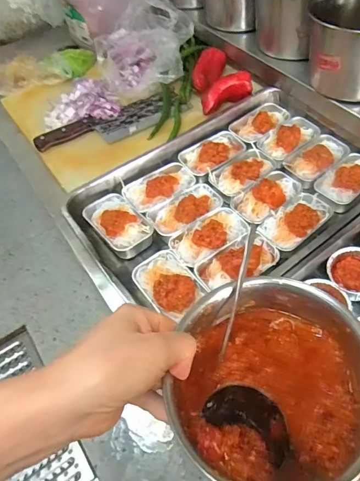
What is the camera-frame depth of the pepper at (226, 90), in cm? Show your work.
Edges: (201, 102), (251, 80)
Real size across the line of sight ≈ 11.4 cm
Size in pixels = √((251 - 201)² + (102 - 80)²) = 55 px
Focal length ≈ 390 px
Distance from the camera = focal length × real size / size in pixels = 390 × 11.4 / 55 = 80.8 cm
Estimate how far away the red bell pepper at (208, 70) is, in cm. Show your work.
Edges: (220, 50), (198, 93)
Real size across the line of sight ≈ 10.8 cm
Size in pixels = √((220 - 198)² + (93 - 50)²) = 48 px
Distance from the camera = focal length × real size / size in pixels = 390 × 10.8 / 48 = 87.8 cm
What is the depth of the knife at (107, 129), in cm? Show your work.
Edges: (38, 150), (162, 107)
Real size across the line of sight ≈ 26.6 cm
Size in pixels = √((162 - 38)² + (150 - 107)²) = 131 px
Distance from the camera = focal length × real size / size in pixels = 390 × 26.6 / 131 = 79.2 cm
